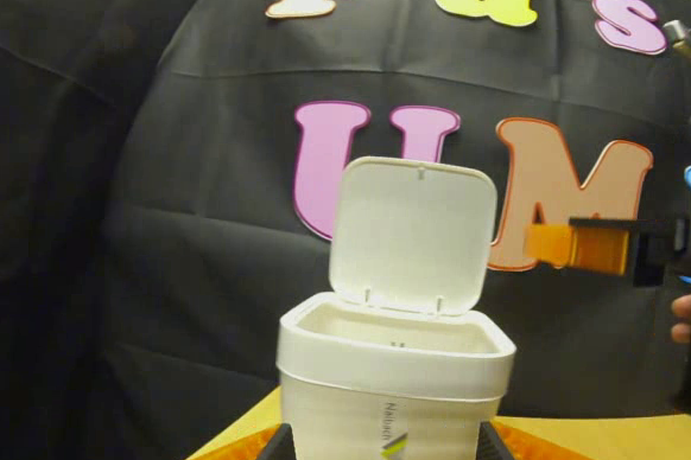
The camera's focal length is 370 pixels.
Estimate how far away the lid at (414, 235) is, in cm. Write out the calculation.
Actual span: about 18.8 cm
Edges: (335, 224), (489, 246)
Apparent span = sqrt((489 - 335)^2 + (246 - 224)^2) = 156 px
Depth = focal length * actual span / apparent span = 370 * 18.8 / 156 = 44.6 cm
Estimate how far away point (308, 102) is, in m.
0.663
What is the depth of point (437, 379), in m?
0.273
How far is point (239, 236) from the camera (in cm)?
68.0
